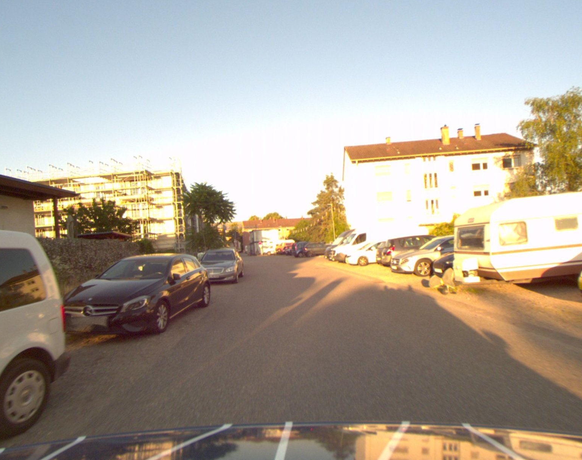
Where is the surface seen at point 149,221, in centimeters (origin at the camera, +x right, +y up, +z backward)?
(-1930, 101, -4720)

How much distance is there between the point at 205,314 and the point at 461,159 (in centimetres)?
3516

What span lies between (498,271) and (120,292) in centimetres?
846

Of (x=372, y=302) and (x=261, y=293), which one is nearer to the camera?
(x=372, y=302)

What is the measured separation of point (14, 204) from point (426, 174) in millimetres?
38800

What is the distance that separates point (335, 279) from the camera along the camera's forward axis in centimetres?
1546

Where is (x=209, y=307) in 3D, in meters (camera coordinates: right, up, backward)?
(-2.25, -2.14, -9.38)

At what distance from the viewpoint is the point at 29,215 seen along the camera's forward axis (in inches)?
473

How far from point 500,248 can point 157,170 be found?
4569 centimetres

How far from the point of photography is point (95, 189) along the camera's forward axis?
48191mm

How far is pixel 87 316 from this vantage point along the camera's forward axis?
547 cm

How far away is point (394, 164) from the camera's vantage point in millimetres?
36650

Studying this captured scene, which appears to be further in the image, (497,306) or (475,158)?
(475,158)

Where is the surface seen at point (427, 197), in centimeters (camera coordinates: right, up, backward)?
(1408, 328, -3607)

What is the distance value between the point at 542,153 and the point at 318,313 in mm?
29084

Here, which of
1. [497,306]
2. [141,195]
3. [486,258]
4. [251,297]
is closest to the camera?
[497,306]

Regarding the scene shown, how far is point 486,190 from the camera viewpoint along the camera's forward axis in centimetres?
3885

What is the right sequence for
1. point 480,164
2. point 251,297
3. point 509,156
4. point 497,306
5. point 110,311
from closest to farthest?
point 110,311 → point 497,306 → point 251,297 → point 509,156 → point 480,164

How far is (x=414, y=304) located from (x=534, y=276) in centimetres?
290

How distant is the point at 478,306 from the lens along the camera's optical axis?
8.00 m

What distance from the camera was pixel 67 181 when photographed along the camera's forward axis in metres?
47.5

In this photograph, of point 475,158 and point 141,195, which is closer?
point 475,158

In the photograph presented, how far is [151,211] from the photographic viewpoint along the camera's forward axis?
154 feet
